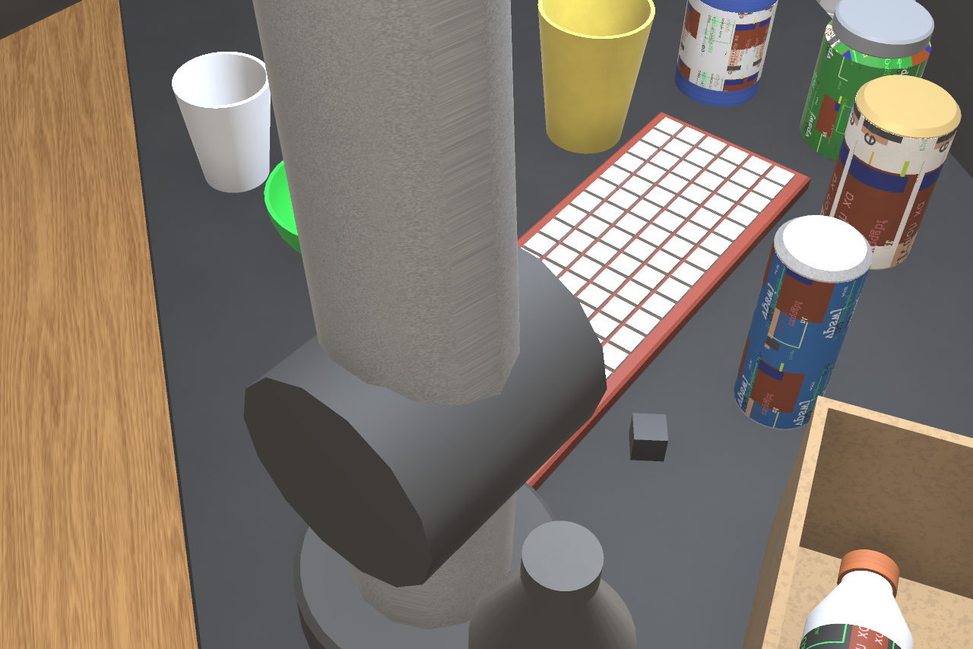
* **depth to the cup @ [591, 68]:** 833 mm
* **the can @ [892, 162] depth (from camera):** 747 mm
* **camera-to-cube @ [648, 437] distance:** 686 mm
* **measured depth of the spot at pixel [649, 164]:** 866 mm
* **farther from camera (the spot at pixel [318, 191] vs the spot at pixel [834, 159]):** The spot at pixel [834, 159]
